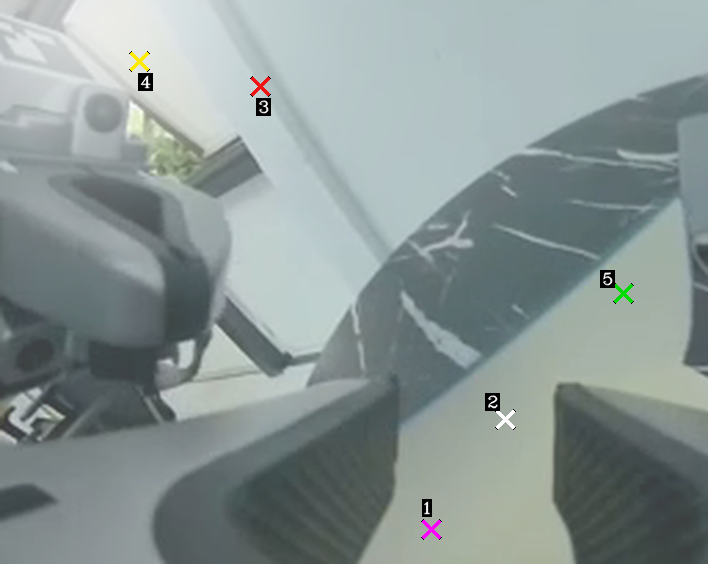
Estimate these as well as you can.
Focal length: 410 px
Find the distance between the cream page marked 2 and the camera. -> Looks like 284 mm.
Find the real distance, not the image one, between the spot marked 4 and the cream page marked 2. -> About 1670 mm apart.
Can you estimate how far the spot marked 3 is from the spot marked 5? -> roughly 682 mm
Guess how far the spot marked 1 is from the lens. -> I'd say 264 mm.
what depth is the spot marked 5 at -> That's 280 mm.
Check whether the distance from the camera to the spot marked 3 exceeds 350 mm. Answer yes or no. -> yes
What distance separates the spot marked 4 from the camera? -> It's about 1380 mm away.
